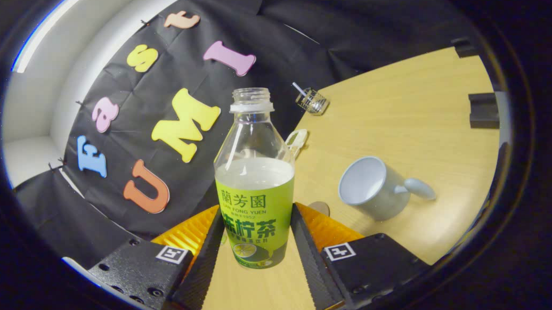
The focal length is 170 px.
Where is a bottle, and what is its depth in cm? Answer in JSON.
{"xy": [254, 160], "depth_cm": 11.0}
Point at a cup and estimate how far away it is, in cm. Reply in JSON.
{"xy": [370, 182], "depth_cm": 16.5}
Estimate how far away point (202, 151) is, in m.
0.841
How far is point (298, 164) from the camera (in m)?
0.569
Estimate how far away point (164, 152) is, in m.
0.829
